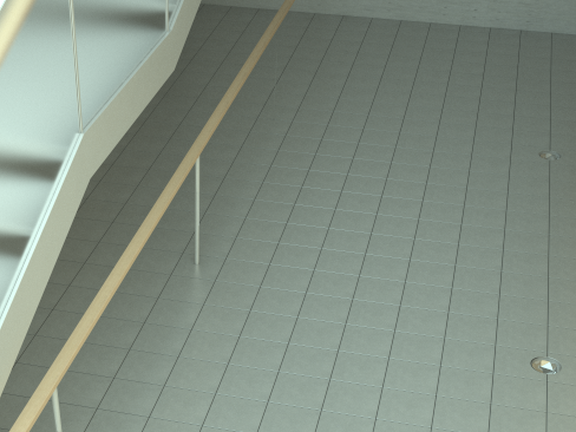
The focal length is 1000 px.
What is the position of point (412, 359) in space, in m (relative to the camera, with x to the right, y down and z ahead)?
(0.79, 0.89, 6.45)

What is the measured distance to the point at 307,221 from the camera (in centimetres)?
805

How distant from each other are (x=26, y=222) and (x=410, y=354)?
2.90 m

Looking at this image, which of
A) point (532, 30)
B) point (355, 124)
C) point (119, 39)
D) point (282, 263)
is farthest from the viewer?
point (532, 30)

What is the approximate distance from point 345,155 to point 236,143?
0.95 m

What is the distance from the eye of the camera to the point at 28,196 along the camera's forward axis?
451 cm

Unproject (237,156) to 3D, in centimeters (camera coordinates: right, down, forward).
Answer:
(-44, -48, 906)

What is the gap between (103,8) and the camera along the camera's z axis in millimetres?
5290

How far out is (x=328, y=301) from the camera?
7022 mm

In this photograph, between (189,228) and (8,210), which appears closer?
(8,210)

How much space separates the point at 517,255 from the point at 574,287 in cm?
53

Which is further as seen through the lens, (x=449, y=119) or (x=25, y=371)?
(x=449, y=119)

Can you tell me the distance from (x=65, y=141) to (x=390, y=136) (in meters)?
5.03

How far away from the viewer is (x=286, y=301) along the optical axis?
699cm

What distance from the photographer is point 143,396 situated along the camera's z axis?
234 inches

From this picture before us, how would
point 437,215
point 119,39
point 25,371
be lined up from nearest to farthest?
point 119,39
point 25,371
point 437,215

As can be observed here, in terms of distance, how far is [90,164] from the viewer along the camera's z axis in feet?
17.2

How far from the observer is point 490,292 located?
23.7 ft

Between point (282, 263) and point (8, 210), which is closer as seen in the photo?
point (8, 210)

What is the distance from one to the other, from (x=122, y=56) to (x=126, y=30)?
14 centimetres

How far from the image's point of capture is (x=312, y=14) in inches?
492

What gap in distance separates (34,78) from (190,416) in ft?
7.21

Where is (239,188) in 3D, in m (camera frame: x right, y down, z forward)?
(-0.40, -0.20, 8.51)
